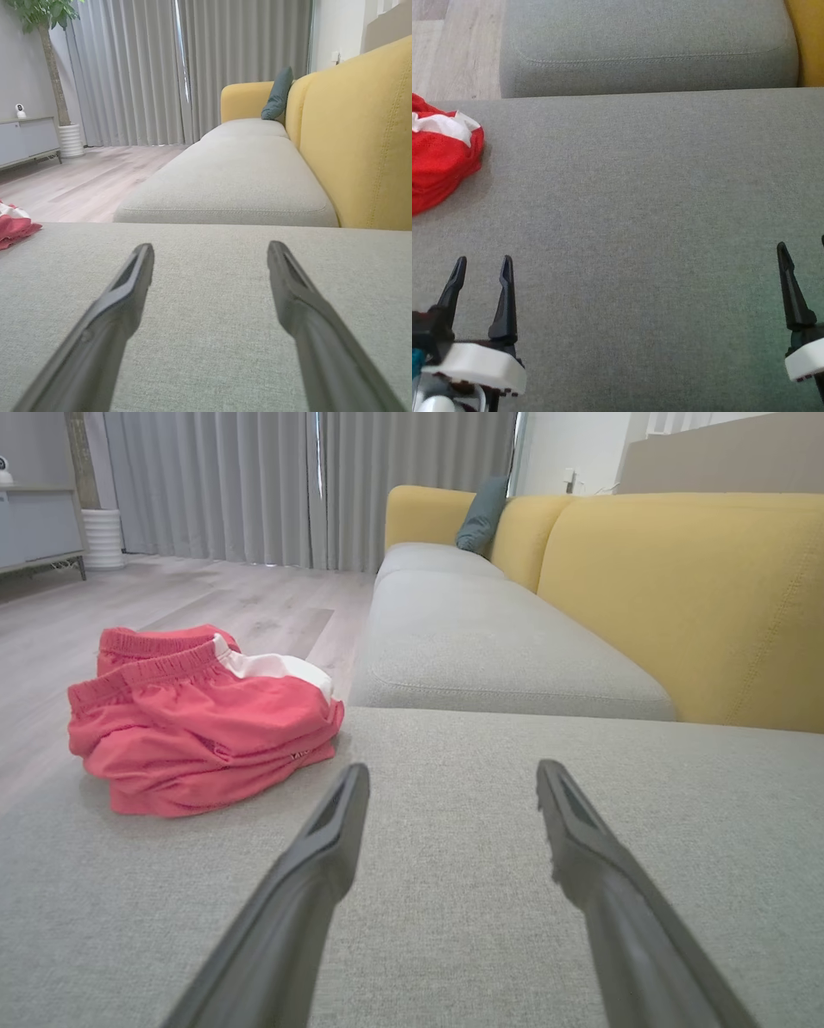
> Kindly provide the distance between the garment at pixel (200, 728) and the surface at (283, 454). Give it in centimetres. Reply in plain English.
About 376.5 cm.
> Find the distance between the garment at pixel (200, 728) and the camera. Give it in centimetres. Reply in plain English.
Looks like 29.6 cm.
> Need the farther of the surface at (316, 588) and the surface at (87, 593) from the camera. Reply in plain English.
The surface at (316, 588) sits farther back.
